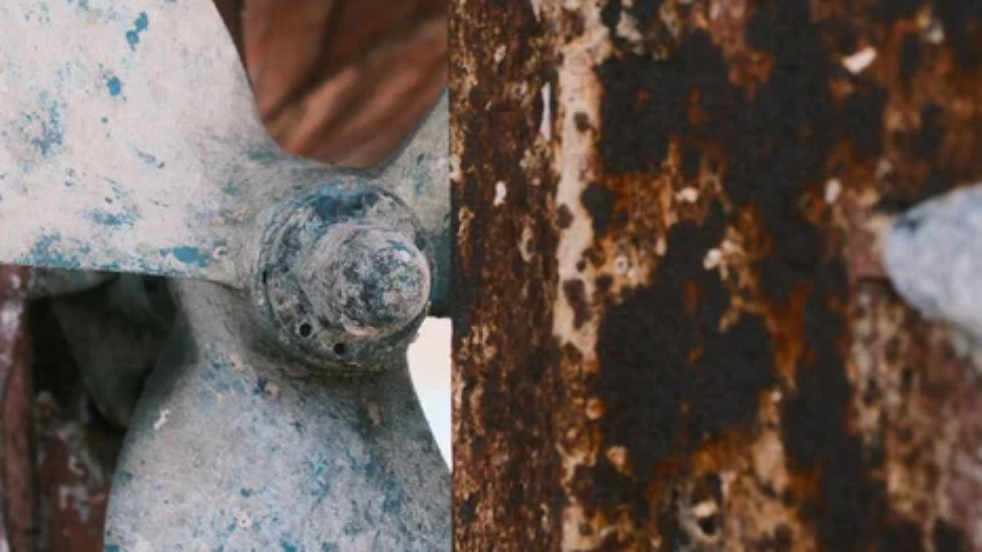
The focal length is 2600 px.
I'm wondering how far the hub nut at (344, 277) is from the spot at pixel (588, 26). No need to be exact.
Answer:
Best guess: 42 cm.
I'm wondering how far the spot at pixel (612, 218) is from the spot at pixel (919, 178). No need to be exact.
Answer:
Best guess: 16 cm.
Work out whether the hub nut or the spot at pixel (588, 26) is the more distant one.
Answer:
The hub nut is the more distant one.
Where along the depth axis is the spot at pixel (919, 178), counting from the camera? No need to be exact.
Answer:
116 cm, roughly.
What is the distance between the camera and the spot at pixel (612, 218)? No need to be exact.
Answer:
It's roughly 125 cm from the lens.
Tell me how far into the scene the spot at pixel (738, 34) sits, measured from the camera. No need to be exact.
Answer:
It's about 122 cm away.
